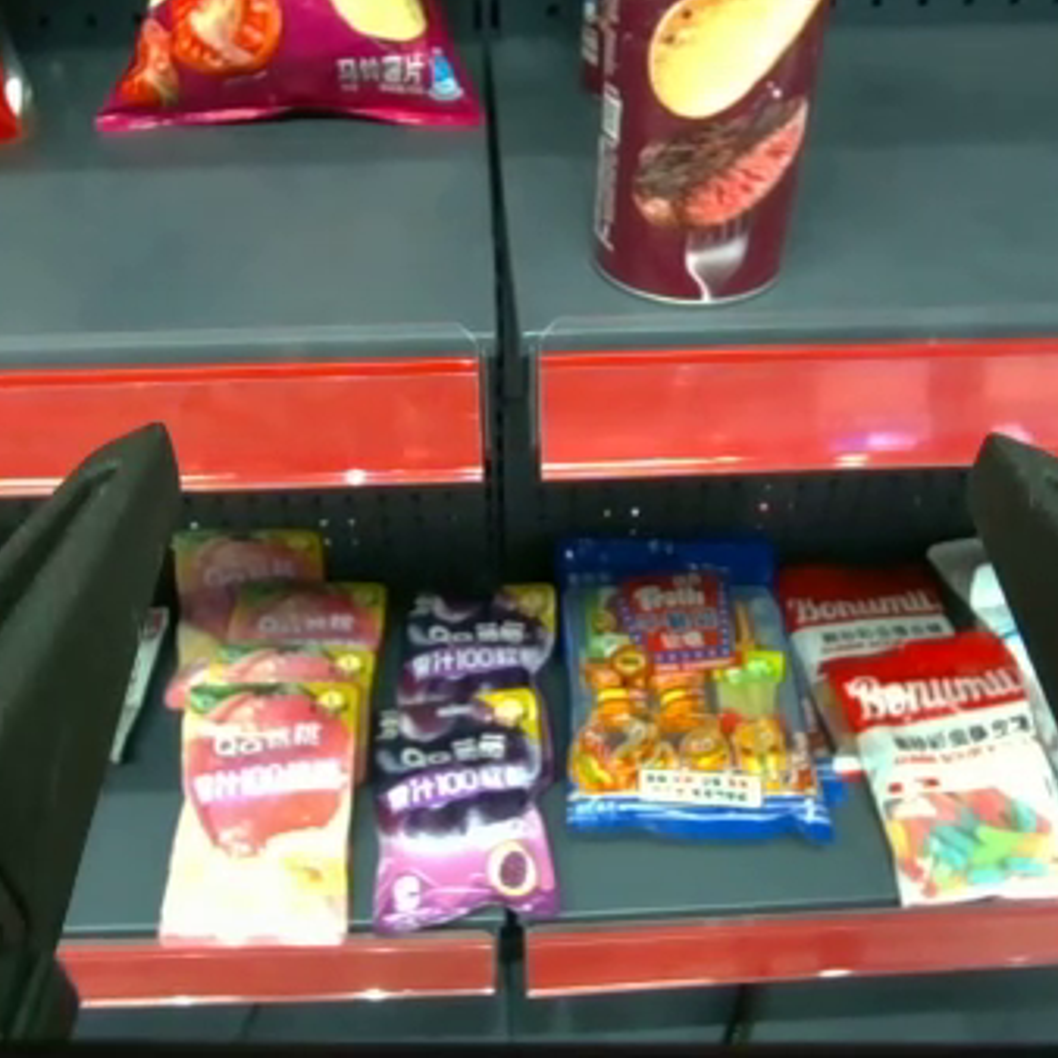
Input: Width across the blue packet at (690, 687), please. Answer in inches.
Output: Best guess: 6.1 in.
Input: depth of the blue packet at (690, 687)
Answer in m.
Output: Maybe 0.677 m.
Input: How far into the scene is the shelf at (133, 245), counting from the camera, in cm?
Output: Depth: 37.8 cm.
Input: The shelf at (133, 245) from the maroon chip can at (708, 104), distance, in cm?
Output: Roughly 21.3 cm in a straight line.
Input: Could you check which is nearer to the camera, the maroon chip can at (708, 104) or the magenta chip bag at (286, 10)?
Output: That would be the maroon chip can.
